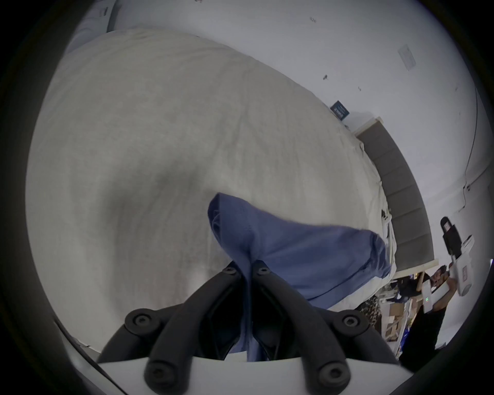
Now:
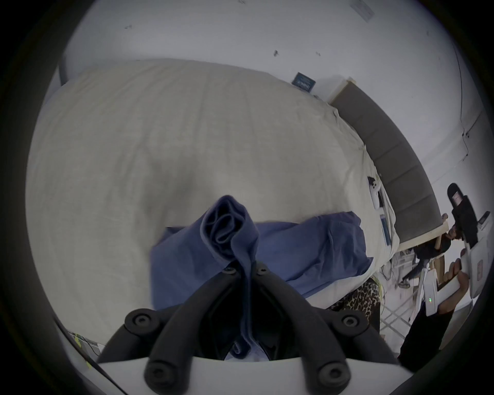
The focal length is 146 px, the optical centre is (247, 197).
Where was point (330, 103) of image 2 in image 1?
[357, 136]
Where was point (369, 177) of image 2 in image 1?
[382, 210]
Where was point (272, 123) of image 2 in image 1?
[331, 145]
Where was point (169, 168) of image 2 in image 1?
[277, 157]
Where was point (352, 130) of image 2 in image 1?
[372, 165]
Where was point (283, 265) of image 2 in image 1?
[348, 265]
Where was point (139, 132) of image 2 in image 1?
[238, 105]
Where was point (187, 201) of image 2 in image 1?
[296, 196]
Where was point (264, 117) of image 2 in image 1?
[325, 137]
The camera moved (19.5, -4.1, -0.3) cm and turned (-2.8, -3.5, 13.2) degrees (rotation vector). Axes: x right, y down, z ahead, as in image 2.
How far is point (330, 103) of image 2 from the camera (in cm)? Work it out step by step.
Match in image 1: (357, 136)
Lens distortion: too large to triangulate
Depth ≈ 88.5 cm
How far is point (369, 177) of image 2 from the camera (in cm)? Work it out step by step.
Match in image 1: (382, 210)
Lens distortion: too large to triangulate
Depth ≈ 55.4 cm
